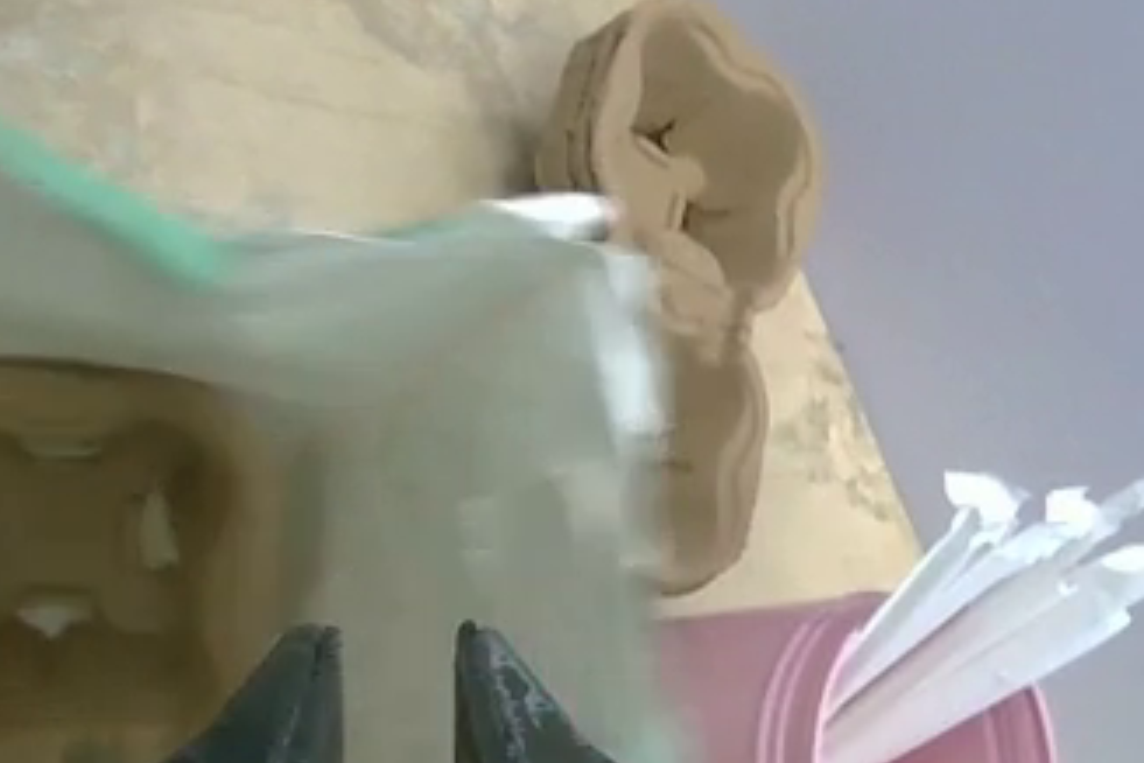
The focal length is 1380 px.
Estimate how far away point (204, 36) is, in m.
0.475
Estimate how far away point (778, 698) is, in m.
0.377
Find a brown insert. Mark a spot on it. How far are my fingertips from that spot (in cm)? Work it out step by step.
Where the fingertips would meet: at (396, 652), depth ≈ 14.9 cm
Brown insert: at (673, 124), depth ≈ 52.9 cm
Ahead = object depth − fingertip depth = 52.9 − 14.9 = 38.0 cm
Right of the fingertips ≈ 10.3 cm
Down from the fingertips ≈ -15.7 cm
Distance = √(ahead² + right² + down²) = √(38.0² + 10.3² + (-15.7)²) = 42.4 cm
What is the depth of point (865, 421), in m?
0.625
